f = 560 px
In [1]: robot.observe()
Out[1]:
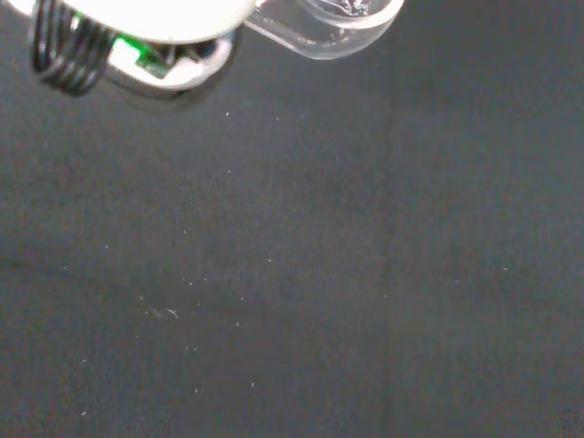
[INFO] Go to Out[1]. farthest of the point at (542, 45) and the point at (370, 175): the point at (542, 45)
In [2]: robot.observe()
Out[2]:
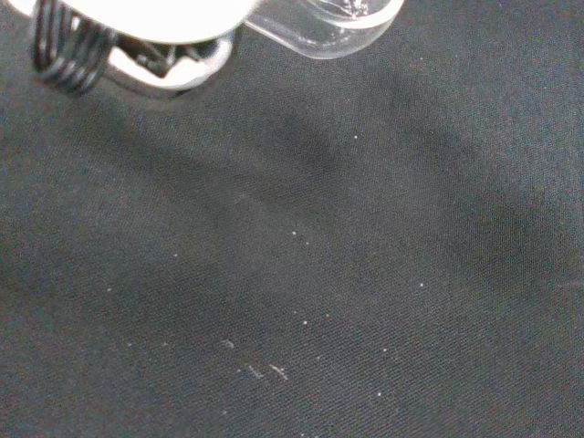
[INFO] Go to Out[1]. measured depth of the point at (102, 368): 0.217 metres
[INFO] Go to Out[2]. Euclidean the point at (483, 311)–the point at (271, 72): 0.101 metres
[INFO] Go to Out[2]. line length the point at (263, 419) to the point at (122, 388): 0.035 metres
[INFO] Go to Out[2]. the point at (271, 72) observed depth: 0.183 metres
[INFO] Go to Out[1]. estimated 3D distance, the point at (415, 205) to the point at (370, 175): 0.029 metres
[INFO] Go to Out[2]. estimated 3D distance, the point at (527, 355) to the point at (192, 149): 0.116 metres
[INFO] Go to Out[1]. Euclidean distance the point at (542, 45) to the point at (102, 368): 0.367 metres
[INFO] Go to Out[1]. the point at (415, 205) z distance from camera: 0.301 metres
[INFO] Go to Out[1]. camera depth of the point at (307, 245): 0.269 metres
